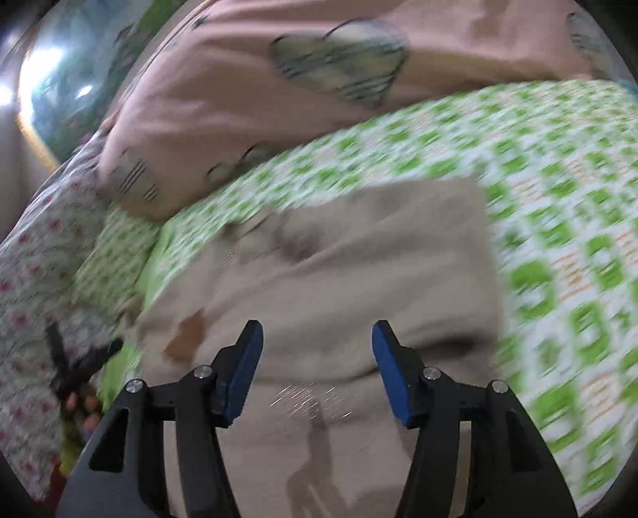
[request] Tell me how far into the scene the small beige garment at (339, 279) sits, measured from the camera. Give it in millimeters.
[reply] 222 mm.
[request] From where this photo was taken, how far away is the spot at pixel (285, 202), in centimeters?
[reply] 36.7 cm.
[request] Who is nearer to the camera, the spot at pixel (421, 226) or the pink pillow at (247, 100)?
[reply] The spot at pixel (421, 226).
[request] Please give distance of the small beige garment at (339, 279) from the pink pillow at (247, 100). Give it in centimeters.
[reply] 34.0 cm.
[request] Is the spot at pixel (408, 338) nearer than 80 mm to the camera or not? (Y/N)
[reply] N.
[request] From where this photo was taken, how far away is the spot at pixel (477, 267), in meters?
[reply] 0.144 m.
